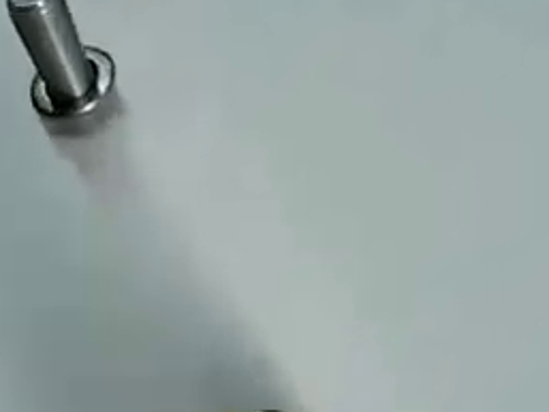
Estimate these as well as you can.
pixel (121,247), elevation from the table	0.0cm
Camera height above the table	14.9cm
